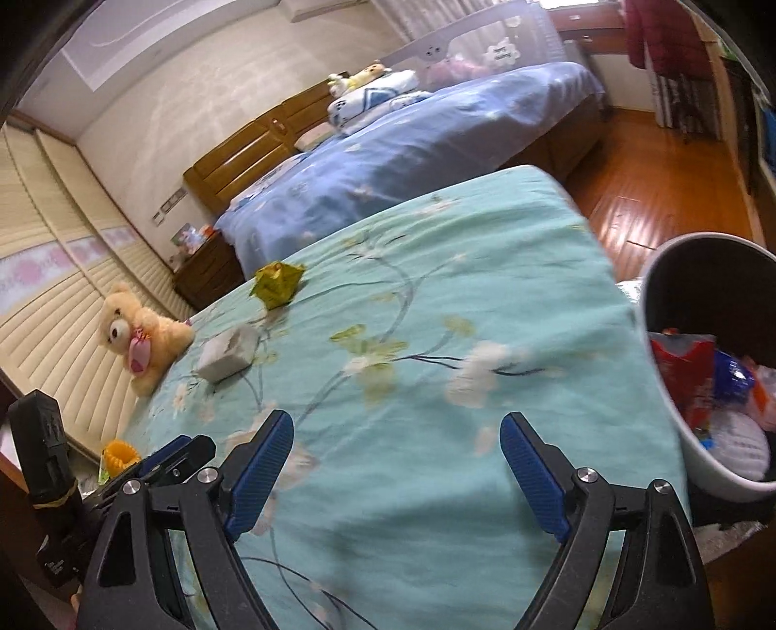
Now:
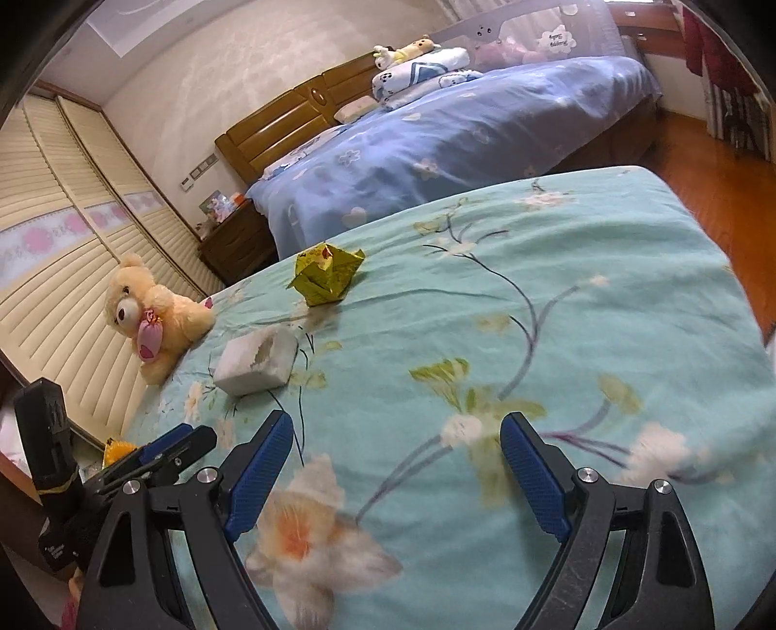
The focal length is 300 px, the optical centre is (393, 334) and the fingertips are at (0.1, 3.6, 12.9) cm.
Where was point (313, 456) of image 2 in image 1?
[266, 404]
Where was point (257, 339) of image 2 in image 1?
[228, 335]
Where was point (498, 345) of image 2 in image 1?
[384, 310]
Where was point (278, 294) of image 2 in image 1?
[245, 306]
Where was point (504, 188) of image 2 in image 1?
[411, 203]
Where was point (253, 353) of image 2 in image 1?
[226, 344]
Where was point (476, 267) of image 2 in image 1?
[379, 264]
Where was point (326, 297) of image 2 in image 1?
[279, 300]
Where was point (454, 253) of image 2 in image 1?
[367, 257]
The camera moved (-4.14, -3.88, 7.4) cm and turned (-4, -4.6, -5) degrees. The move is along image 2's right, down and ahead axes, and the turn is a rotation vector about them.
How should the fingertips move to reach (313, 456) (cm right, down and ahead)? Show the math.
In image 1: (266, 404)
Lens distortion: small
Without the rotation = (266, 404) rotated by (4, 4.6, 5) degrees = (290, 371)
Disparity in y = 371 - 456 = -85 px
Pixels from centre = 371 - 334 = 37 px
Depth = (focal length * move down - pixels from centre * move ahead) / disparity = (300 * (-3.88) - 37 * 7.4) / (-85) = (-1164 - 273.8) / (-85) = -1437.8 / (-85) = 16.9 cm
Right of the camera: about -4.9 cm
Down from the camera: about 7.4 cm
From the fingertips = (right, down, depth) - fingertips = (-4.9, 7.4, 16.9) - (0.1, 3.6, 12.9) = (-5.0, 3.8, 4.0) cm
Is that point where the fingertips would close? no
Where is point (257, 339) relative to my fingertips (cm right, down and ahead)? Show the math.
In image 1: (228, 335)
Lens distortion: too large to triangulate
Depth: about 22.8 cm
Right of the camera: about -11.2 cm
Down from the camera: about 0.4 cm
From the fingertips = (right, down, depth) - fingertips = (-11.2, 0.4, 22.8) - (0.1, 3.6, 12.9) = (-11.3, -3.2, 9.9) cm
Is that point where the fingertips would close? no
